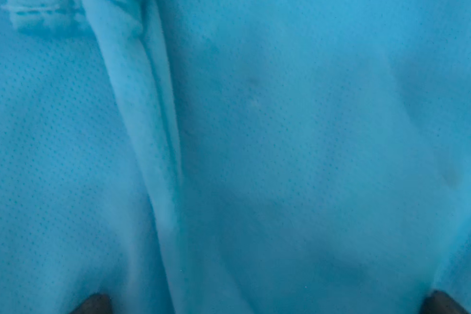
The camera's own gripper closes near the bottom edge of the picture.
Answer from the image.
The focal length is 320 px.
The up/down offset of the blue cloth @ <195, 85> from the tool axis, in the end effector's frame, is 6 cm up.
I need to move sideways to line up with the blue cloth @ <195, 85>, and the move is 2 cm left.
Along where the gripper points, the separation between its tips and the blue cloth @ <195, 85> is 3 cm.
